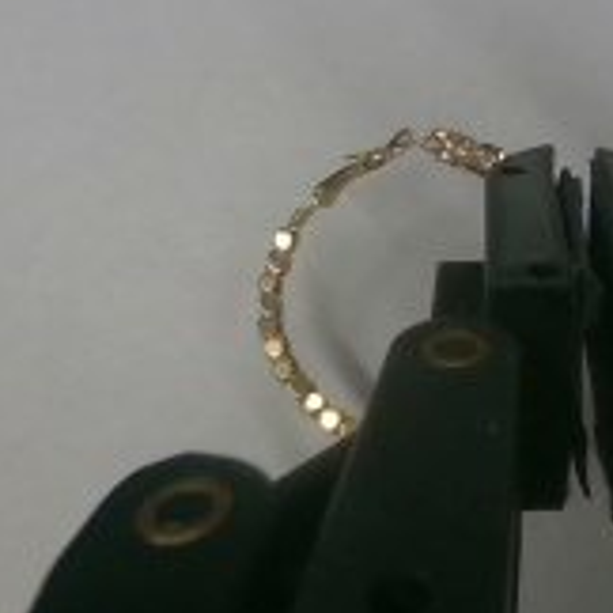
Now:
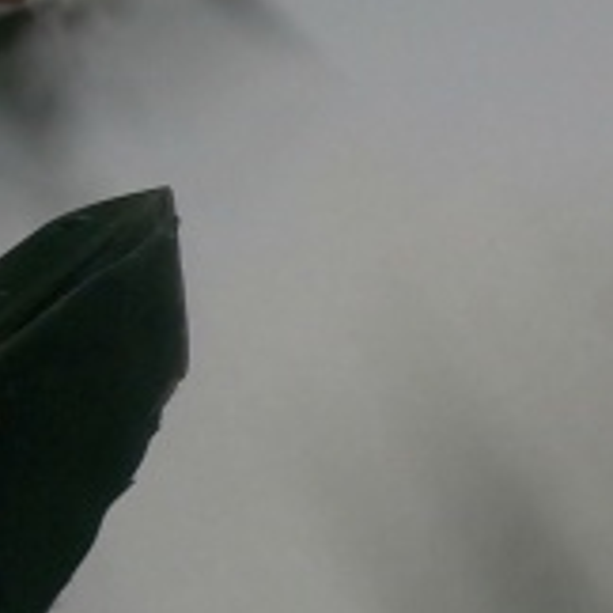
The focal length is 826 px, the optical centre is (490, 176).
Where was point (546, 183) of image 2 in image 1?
[438, 63]
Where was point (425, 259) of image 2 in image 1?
[230, 214]
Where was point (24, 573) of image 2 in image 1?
on the gripper
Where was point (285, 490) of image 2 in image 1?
out of view
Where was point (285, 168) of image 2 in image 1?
out of view
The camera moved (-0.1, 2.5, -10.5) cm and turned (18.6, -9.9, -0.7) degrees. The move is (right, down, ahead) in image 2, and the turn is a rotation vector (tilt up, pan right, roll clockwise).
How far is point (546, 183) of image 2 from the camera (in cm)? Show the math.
Same point in image 1: (438, 63)
Lens distortion: small
With the camera's turn undone = (438, 63) rotated by (-18.6, 9.9, 0.7) degrees = (582, 335)
Shift in y = 335 - 183 = 152 px
Pixels from centre = 335 - 176 = 159 px
Depth = (focal length * move down - pixels from centre * move ahead) / shift = (826 * 2.5 - 159 * (-10.5)) / 152 = (2065 - (-1669.5)) / 152 = 3734.5 / 152 = 24.6 cm
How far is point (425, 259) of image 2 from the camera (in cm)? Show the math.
Same point in image 1: (230, 214)
Lens distortion: small
With the camera's turn undone = (230, 214) rotated by (-18.6, 9.9, 0.7) degrees = (367, 488)
Shift in y = 488 - 259 = 229 px
Pixels from centre = 488 - 176 = 312 px
Depth = (focal length * move down - pixels from centre * move ahead) / shift = (826 * 2.5 - 312 * (-10.5)) / 229 = (2065 - (-3276)) / 229 = 5341 / 229 = 23.3 cm
